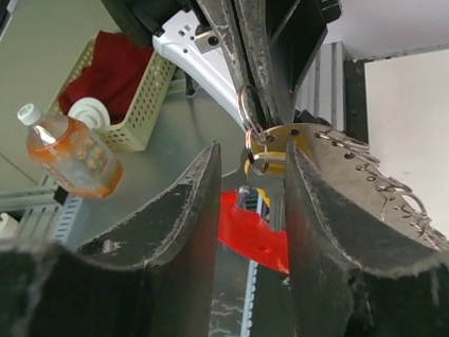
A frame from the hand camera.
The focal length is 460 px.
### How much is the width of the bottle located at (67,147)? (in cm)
Around 8.8 cm

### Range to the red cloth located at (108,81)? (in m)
Around 0.922 m

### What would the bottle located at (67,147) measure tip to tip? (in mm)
Around 198 mm

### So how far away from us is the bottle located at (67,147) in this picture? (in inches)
Around 27.3 in

